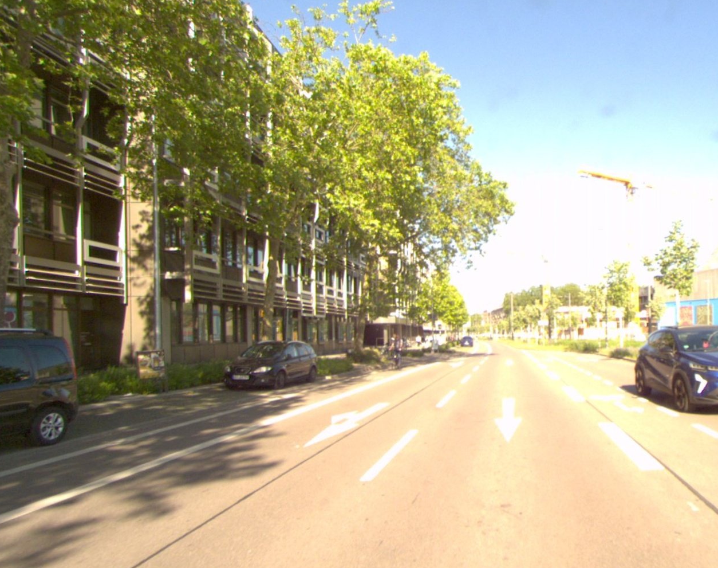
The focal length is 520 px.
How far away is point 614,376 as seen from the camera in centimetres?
1643

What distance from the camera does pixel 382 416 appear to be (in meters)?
11.2

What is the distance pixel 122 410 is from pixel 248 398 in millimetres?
3217

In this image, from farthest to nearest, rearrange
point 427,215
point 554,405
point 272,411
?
point 427,215 > point 272,411 > point 554,405

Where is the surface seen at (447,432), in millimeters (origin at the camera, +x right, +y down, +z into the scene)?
(1554, 2552, 8773)

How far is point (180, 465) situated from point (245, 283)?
22.6 m

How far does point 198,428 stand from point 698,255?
756 inches

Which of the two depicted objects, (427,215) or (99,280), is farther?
(427,215)

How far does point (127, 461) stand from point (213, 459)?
132 centimetres

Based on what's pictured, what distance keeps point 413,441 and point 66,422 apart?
5745 mm

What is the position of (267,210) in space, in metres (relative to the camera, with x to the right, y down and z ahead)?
(-2.66, -2.38, 19.26)

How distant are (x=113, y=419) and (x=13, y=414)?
4225mm

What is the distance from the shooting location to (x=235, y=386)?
58.1ft

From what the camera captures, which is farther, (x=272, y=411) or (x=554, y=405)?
(x=272, y=411)

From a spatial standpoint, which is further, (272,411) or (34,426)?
(272,411)

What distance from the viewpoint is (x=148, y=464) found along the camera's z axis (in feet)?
27.7

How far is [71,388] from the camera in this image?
1034 centimetres

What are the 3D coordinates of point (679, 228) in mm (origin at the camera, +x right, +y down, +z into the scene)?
(13323, -2471, 19384)

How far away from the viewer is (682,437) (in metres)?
6.61

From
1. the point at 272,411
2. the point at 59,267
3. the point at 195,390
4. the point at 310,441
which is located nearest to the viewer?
the point at 310,441

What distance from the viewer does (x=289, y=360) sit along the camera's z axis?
18.7m

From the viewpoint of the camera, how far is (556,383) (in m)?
15.4

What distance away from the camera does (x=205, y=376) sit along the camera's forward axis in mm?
19561
